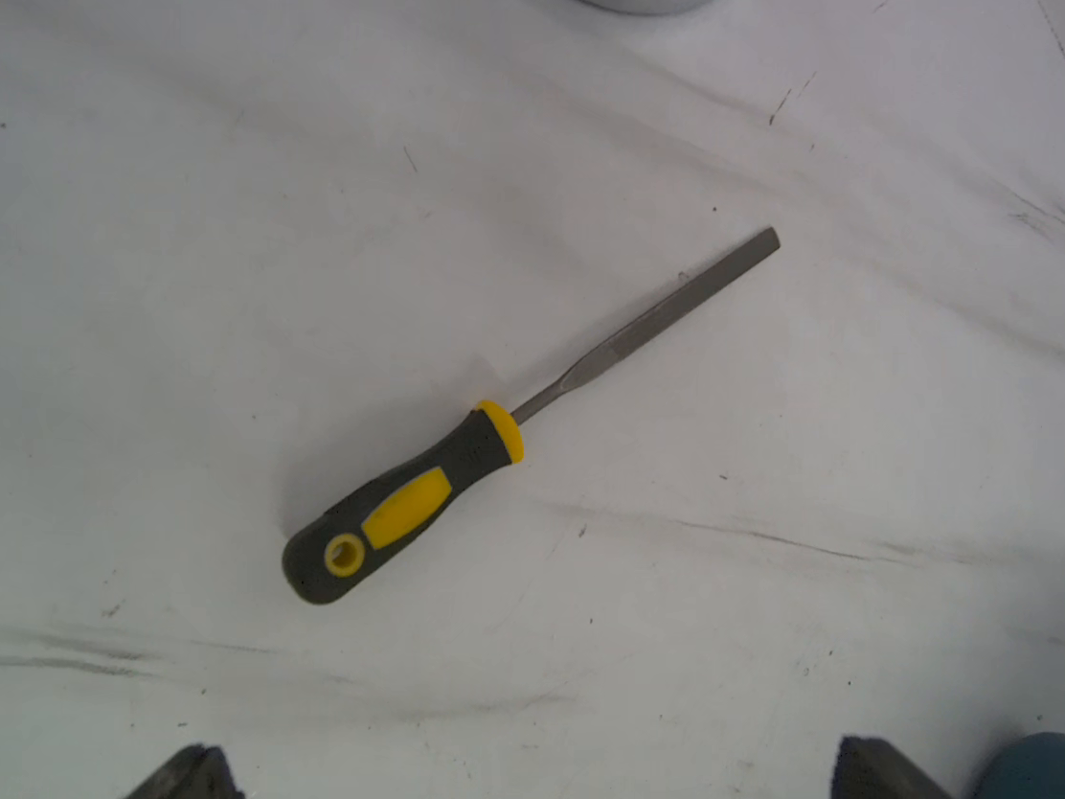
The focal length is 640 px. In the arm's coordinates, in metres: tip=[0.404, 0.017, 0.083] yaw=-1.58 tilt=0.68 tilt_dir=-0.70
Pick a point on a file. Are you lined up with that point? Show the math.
File: pixel (493, 436)
Where the gripper would land if lowered vertically: (374, 632)
Gap right in the picture ~ 0.026 m
Gap up in the picture ~ 0.044 m
Picture right, in the arm's axes = (cos(yaw), sin(yaw)) = (cos(-1.58), sin(-1.58)) = (-0.009, -1.000)
Picture up, in the arm's axes = (-sin(yaw), cos(yaw)) = (1.000, -0.009)
Move = gap right * picture right + gap up * picture up = 0.026 * (-0.009, -1.000) + 0.044 * (1.000, -0.009) = (0.044, -0.026) m
Target = tip + move = (0.404, 0.017) + (0.044, -0.026) = (0.448, -0.009) m
Distance to move = sqrt(0.044**2 + (-0.026)**2) = 0.051 m
Lined up (within 0.02 m)? 0.051 >= 0.02, so no
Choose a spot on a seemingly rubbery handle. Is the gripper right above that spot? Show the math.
Seemingly rubbery handle: pixel (407, 503)
Where the gripper would land if lowered vertically: (374, 632)
Gap right in the picture ~ 0.003 m
Gap up in the picture ~ 0.031 m
Picture right, in the arm's axes = (cos(yaw), sin(yaw)) = (cos(-1.58), sin(-1.58)) = (-0.009, -1.000)
Picture up, in the arm's axes = (-sin(yaw), cos(yaw)) = (1.000, -0.009)
Move = gap right * picture right + gap up * picture up = 0.003 * (-0.009, -1.000) + 0.031 * (1.000, -0.009) = (0.031, -0.003) m
Target = tip + move = (0.404, 0.017) + (0.031, -0.003) = (0.435, 0.014) m
Distance to move = sqrt(0.031**2 + (-0.003)**2) = 0.031 m
Lined up (within 0.02 m)? 0.031 >= 0.02, so no
